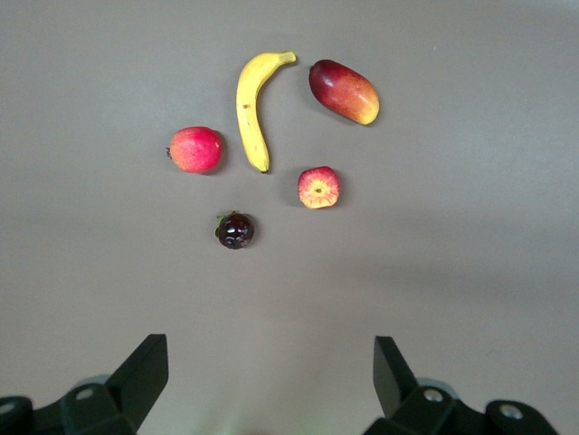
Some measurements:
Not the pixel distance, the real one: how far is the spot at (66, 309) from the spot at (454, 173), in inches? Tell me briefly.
Best guess: 29.6 inches.

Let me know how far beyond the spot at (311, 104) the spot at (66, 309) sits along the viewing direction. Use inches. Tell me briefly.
Something like 3.9 inches.

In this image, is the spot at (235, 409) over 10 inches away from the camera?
yes

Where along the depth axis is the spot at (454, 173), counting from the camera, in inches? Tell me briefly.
22.7 inches, roughly.

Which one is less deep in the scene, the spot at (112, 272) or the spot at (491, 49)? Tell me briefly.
Going with the spot at (491, 49).

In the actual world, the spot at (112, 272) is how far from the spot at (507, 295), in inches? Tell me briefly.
About 28.0 inches.

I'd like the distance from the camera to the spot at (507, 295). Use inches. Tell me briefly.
Maybe 23.8 inches.

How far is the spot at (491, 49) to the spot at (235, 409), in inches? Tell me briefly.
~30.5 inches

